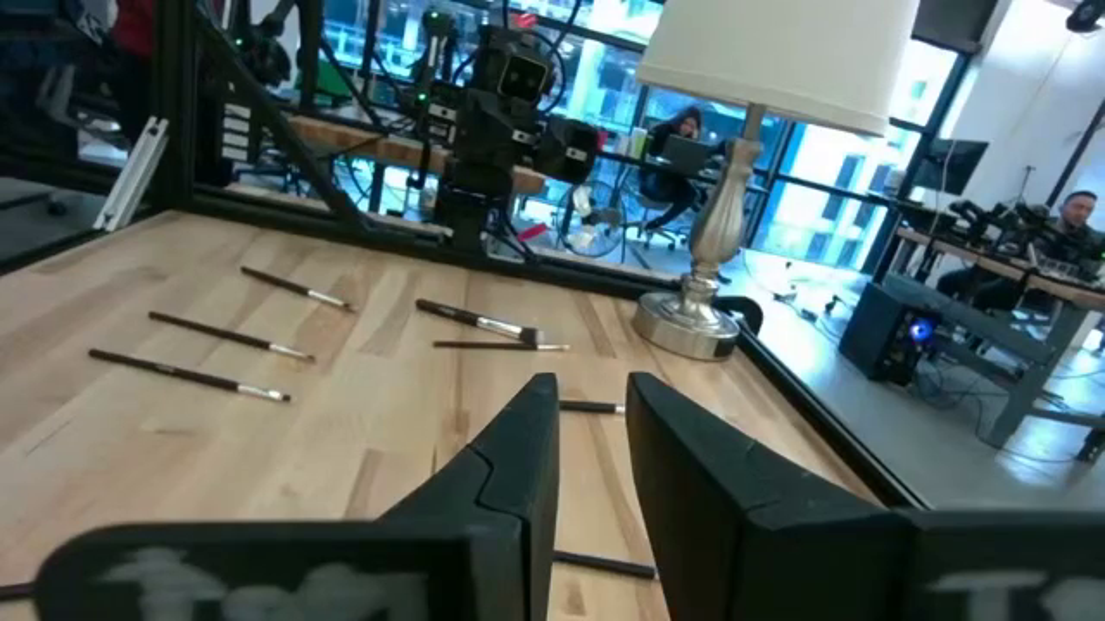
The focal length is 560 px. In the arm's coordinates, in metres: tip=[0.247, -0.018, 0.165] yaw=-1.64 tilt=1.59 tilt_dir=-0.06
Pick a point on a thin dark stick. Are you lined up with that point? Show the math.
Thin dark stick: pixel (624, 568)
Spot straight below the gripper: below the image
Gap right in the image ≈ 0.072 m
Gap up in the image ≈ 0.152 m
Image right, in the arm's axes = (cos(yaw), sin(yaw)) = (cos(-1.64), sin(-1.64)) = (-0.069, -0.998)
Image up, in the arm's axes = (-sin(yaw), cos(yaw)) = (0.998, -0.069)
Move = gap right × image right + gap up × image up = 0.072 × (-0.069, -0.998) + 0.152 × (0.998, -0.069) = (0.147, -0.082) m
New position = tip + move = (0.247, -0.018) + (0.147, -0.082) = (0.394, -0.100) m
Distance to move = √(0.147² + (-0.082)²) = 0.168 m
Lined up (within 0.02 m)? 0.168 ≥ 0.02, so no
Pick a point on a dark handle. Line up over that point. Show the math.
Dark handle: pixel (213, 330)
Spot straight below the gripper: below the image
Gap right in the image ≈ -0.252 m
Gap up in the image ≈ 0.319 m
Image right, in the arm's axes = (cos(yaw), sin(yaw)) = (cos(-1.64), sin(-1.64)) = (-0.069, -0.998)
Image up, in the arm's axes = (-sin(yaw), cos(yaw)) = (0.998, -0.069)
Move = gap right × image right + gap up × image up = -0.252 × (-0.069, -0.998) + 0.319 × (0.998, -0.069) = (0.336, 0.229) m
New position = tip + move = (0.247, -0.018) + (0.336, 0.229) = (0.583, 0.211) m
Distance to move = √(0.336² + 0.229²) = 0.407 m
Lined up already (within 0.02 m)? 0.407 ≥ 0.02, so no
